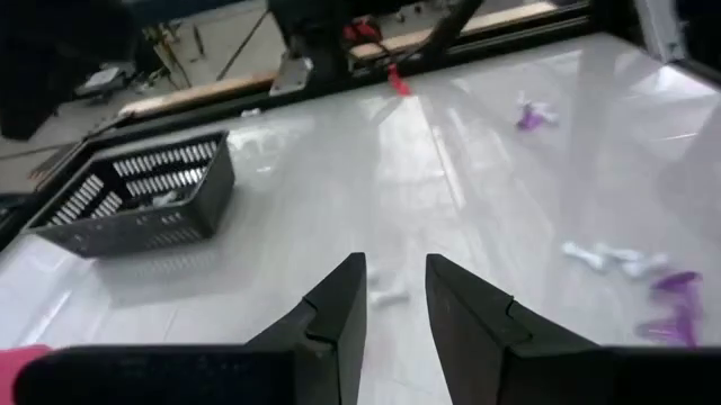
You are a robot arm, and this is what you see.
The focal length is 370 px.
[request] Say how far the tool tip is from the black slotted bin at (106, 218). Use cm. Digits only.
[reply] 28.0
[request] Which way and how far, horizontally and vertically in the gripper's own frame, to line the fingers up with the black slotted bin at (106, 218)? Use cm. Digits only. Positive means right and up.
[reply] -21.6, -5.3
